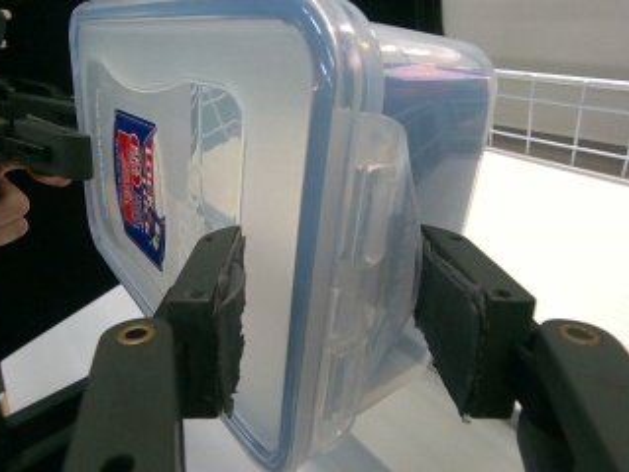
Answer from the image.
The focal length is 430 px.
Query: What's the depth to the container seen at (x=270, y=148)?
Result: 9.1 centimeters
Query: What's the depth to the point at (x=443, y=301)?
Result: 8.5 centimeters
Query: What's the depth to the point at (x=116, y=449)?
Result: 4.5 centimeters
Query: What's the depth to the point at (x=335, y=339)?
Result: 9.3 centimeters
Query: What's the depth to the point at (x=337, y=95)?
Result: 7.5 centimeters
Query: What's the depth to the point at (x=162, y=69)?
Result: 15.0 centimeters
